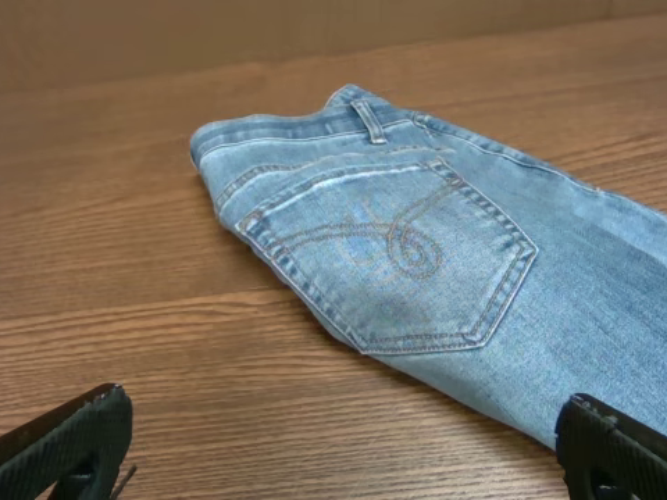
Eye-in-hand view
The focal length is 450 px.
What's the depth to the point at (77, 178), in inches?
16.3
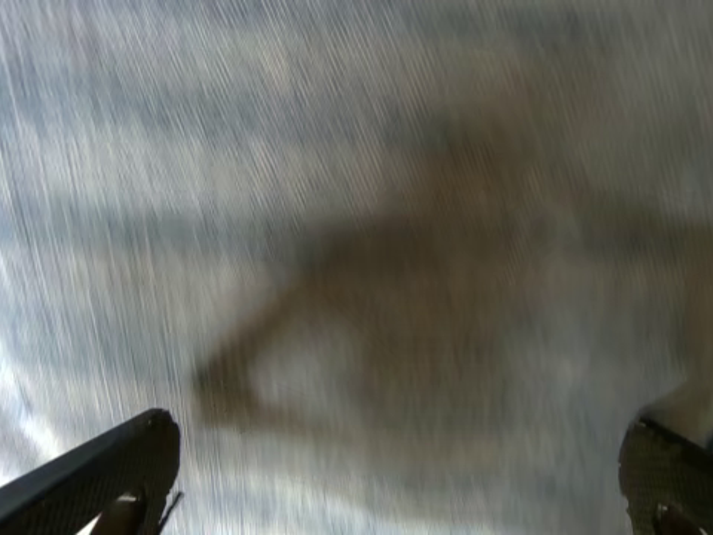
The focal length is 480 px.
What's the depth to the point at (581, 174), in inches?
2.9
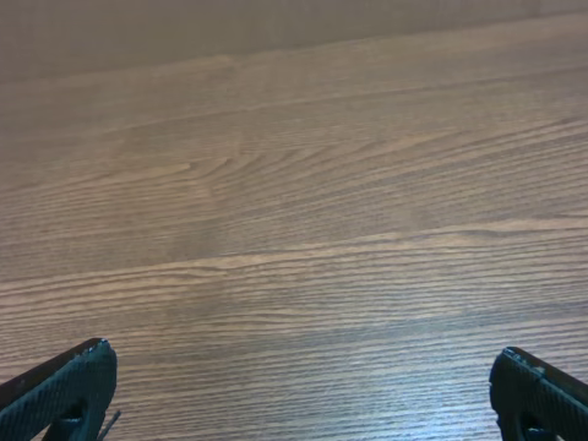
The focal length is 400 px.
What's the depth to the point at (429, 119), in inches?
15.4
